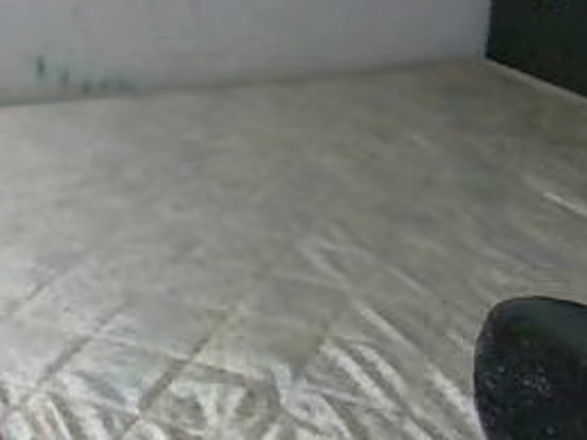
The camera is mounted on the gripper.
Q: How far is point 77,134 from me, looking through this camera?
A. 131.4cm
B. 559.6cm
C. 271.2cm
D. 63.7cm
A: A
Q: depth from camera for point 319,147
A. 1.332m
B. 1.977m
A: A
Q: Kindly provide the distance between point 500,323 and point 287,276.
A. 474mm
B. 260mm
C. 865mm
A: C
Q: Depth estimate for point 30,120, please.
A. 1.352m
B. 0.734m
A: A
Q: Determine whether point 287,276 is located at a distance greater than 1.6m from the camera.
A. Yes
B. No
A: B
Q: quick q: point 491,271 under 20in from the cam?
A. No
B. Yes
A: A
